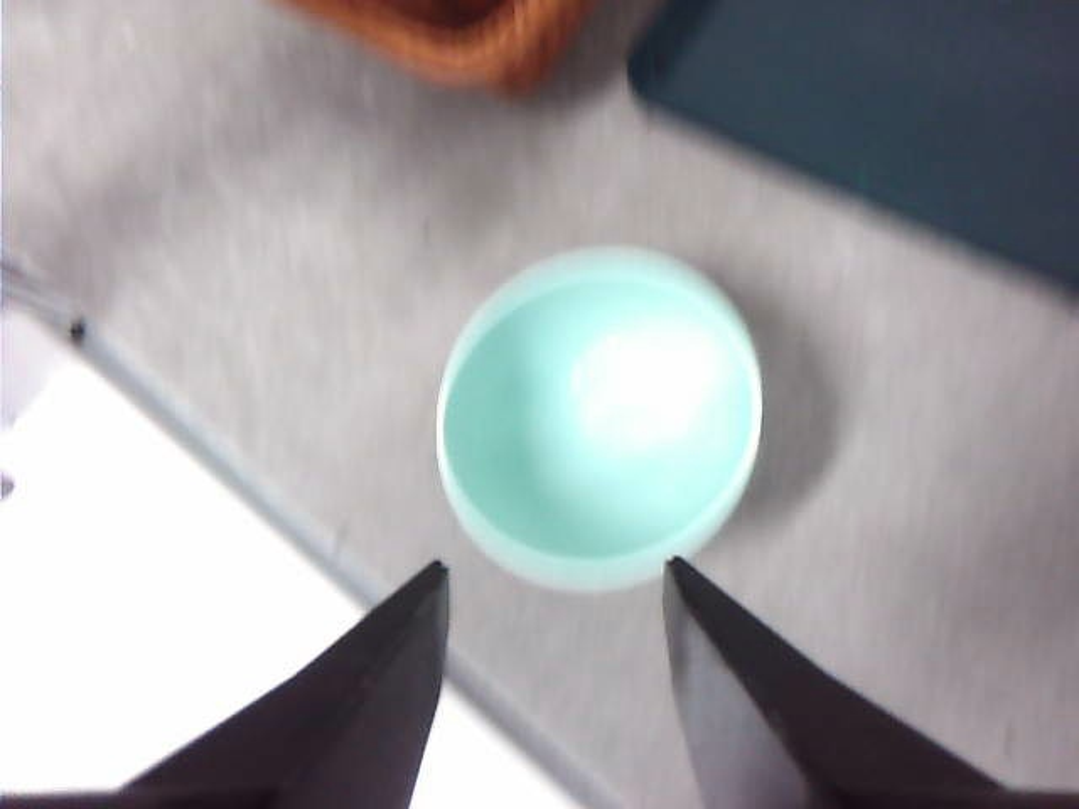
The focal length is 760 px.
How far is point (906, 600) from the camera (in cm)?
27.0
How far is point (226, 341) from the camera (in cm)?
40.9
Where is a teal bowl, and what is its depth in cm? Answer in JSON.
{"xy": [599, 413], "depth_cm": 32.8}
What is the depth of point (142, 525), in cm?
39.7
